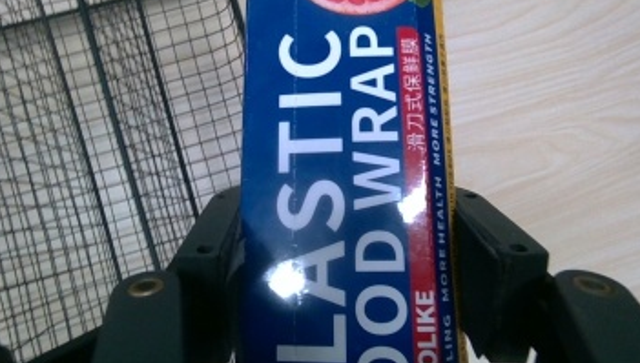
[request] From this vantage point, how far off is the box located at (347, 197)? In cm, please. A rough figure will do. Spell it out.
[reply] Eight centimetres
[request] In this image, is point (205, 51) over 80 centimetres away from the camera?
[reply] Nope
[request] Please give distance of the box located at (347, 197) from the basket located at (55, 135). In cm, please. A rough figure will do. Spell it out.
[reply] Thirty-three centimetres
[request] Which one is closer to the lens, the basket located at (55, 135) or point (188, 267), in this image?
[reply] Point (188, 267)
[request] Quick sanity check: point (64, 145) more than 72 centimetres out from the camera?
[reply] Nope
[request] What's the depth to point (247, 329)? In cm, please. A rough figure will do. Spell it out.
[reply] Eight centimetres
